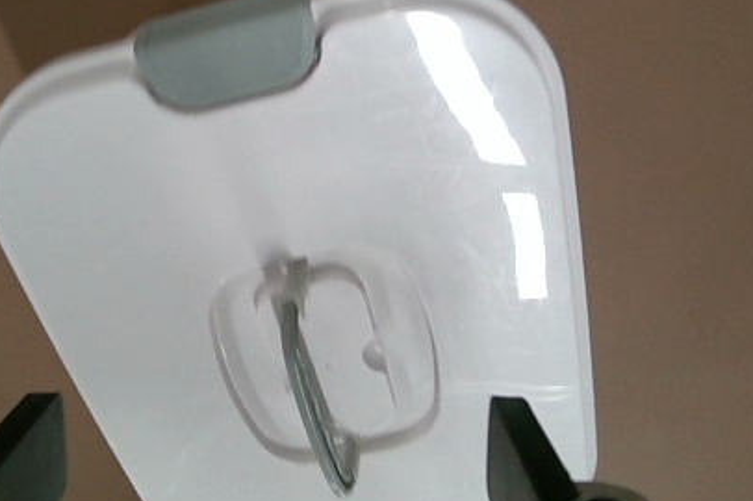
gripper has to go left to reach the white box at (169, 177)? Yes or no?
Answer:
yes
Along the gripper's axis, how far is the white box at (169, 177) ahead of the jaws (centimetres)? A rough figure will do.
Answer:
About 12 centimetres along the axis.
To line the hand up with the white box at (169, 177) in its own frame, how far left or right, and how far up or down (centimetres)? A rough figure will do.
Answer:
Move the gripper 5 centimetres to the left and 5 centimetres up.
